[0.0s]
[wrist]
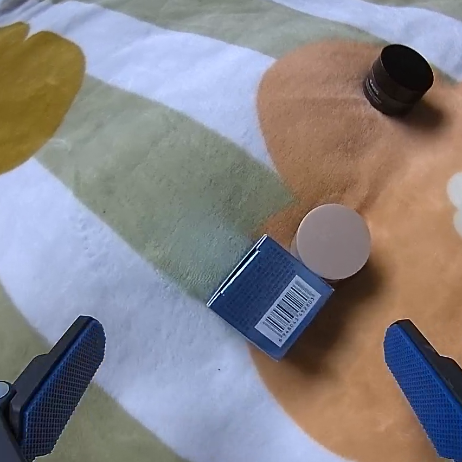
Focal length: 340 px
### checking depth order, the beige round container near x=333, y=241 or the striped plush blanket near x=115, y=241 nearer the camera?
beige round container

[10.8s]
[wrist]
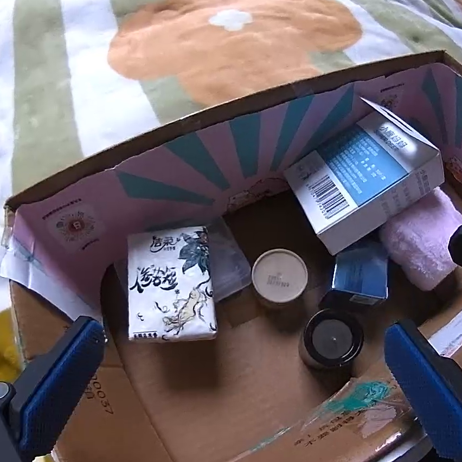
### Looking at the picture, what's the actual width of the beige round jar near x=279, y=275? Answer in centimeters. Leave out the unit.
3.7

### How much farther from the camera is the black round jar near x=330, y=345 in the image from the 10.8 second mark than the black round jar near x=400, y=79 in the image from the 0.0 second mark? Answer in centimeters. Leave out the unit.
3.9

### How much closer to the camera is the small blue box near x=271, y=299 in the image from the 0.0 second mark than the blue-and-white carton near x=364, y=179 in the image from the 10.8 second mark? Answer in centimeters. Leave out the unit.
6.1

